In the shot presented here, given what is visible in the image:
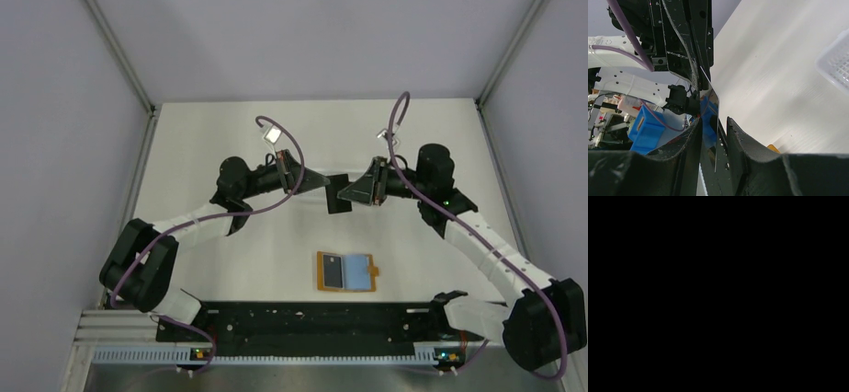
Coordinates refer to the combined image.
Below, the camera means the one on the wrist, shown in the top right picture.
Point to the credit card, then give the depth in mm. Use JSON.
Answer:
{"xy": [712, 110], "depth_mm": 143}

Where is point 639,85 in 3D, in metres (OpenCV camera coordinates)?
(-0.232, -0.039, 0.465)

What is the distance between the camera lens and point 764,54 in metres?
0.461

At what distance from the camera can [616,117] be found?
2.569 meters

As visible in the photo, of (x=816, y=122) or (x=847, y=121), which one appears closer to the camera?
(x=847, y=121)

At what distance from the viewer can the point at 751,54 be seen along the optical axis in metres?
0.502

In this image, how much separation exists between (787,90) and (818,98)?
70 mm

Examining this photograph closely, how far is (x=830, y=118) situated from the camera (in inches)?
11.38

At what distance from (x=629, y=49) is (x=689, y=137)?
0.957 ft

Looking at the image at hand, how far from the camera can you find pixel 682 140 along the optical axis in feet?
0.297

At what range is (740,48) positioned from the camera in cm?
55.3

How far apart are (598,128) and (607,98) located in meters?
1.894

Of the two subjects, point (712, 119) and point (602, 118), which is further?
point (602, 118)

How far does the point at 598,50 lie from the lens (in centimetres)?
31.4

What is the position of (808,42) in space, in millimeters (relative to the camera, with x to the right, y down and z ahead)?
(210, -134, 368)

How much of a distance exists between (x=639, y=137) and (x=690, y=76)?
2.386 feet

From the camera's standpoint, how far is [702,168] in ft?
1.653

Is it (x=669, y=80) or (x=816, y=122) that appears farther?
(x=669, y=80)
